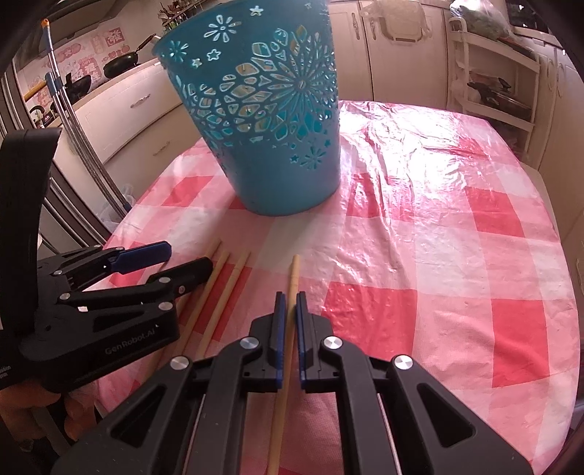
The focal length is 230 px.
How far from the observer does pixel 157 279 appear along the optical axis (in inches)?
4.32

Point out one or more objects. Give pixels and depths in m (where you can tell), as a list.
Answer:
- metal pole [80, 132]
- shelf rack [493, 91]
- basket [263, 121]: 0.114 m

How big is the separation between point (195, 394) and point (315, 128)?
152mm

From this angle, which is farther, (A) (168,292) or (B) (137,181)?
(B) (137,181)

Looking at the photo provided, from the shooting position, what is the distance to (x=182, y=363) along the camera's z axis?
0.062m

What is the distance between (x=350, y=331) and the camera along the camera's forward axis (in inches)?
4.43

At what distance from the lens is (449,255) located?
0.405 ft

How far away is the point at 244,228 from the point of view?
18.3 centimetres

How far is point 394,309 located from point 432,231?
6.9 cm

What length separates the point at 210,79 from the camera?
90 millimetres

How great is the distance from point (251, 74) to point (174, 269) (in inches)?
4.76

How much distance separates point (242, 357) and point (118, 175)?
1.229 metres

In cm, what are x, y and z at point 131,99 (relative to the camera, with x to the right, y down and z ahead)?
(-83.0, -74.7, 74.8)

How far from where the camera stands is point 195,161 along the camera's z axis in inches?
11.61

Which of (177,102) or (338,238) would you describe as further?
(177,102)

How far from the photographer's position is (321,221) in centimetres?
16.9

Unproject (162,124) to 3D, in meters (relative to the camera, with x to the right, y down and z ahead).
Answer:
(-0.759, -0.708, 1.023)

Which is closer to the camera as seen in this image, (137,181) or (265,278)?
(265,278)
